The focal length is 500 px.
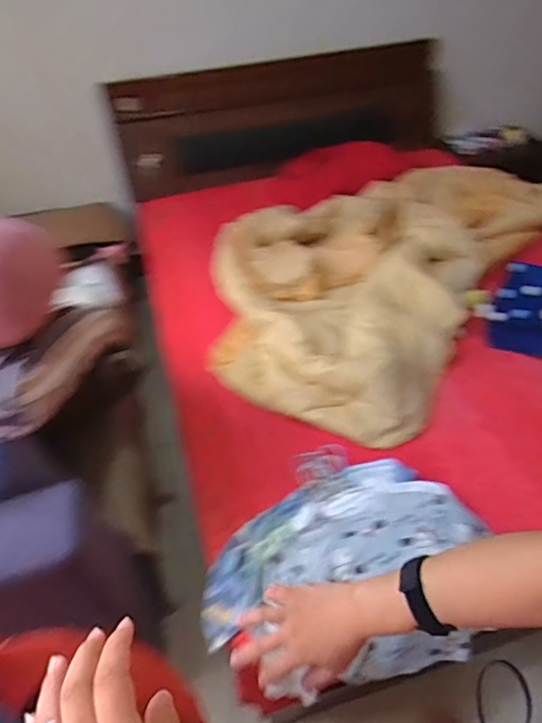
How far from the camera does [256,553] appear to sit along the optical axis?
3.243 feet

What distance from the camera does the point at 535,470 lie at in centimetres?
118.9

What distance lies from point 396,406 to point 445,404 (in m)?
0.145

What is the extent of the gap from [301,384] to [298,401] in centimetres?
4.6

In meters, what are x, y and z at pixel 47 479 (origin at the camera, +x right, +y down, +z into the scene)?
(-0.458, 0.242, 1.040)

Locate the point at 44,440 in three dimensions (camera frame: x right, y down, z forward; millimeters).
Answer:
(-477, 168, 1072)

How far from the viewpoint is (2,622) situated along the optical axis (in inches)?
32.45

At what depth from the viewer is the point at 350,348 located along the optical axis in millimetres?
1339

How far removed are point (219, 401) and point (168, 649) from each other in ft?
2.100

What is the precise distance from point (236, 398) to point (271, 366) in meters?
0.135

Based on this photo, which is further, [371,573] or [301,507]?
[301,507]

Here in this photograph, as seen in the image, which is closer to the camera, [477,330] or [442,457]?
[442,457]

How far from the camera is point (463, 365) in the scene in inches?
56.42

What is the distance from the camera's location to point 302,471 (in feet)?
3.692

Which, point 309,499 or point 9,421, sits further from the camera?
point 309,499

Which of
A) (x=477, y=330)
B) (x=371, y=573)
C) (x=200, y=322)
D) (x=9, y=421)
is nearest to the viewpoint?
(x=9, y=421)

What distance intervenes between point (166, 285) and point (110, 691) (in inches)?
66.92

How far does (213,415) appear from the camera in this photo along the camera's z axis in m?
1.307

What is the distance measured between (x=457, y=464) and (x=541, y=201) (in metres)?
1.580

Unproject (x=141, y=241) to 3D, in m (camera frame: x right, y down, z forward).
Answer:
(-0.643, -0.596, 2.566)

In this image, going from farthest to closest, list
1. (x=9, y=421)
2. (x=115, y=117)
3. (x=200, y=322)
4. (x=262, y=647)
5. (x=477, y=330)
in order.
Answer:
(x=115, y=117) > (x=200, y=322) > (x=477, y=330) > (x=9, y=421) > (x=262, y=647)

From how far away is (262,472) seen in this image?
1.231m

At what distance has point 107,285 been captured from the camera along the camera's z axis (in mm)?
2016
